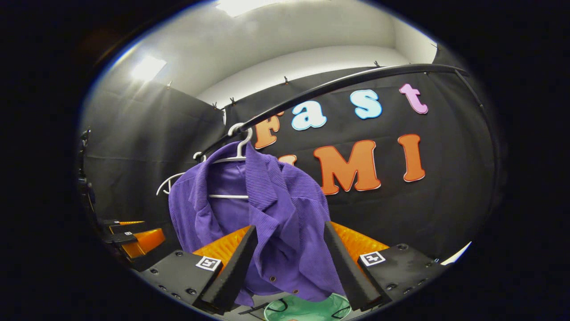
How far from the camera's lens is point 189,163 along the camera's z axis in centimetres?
85.5

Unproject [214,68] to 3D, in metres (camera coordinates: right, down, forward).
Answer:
(-1.277, -1.946, 1.770)

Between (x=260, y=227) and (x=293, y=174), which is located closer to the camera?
(x=260, y=227)

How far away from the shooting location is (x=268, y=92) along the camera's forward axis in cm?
116.3

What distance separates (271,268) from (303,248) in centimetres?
10.0

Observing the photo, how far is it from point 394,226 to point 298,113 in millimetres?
1096

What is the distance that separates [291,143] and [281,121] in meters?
0.225

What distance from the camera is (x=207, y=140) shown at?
3.410 ft

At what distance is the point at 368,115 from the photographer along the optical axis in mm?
744

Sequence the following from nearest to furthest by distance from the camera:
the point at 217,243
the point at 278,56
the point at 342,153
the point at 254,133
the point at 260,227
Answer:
1. the point at 217,243
2. the point at 260,227
3. the point at 342,153
4. the point at 254,133
5. the point at 278,56

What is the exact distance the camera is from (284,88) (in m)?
1.095

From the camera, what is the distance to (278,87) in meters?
1.124

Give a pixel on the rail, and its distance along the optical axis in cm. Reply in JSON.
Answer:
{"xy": [338, 82], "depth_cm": 17.5}

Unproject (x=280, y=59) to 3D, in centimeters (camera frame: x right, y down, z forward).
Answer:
(-9.1, -195.4, 175.7)

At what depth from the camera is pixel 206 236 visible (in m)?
0.245

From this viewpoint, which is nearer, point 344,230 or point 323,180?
point 344,230

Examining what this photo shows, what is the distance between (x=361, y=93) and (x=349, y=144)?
448 millimetres

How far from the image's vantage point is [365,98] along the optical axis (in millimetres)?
759
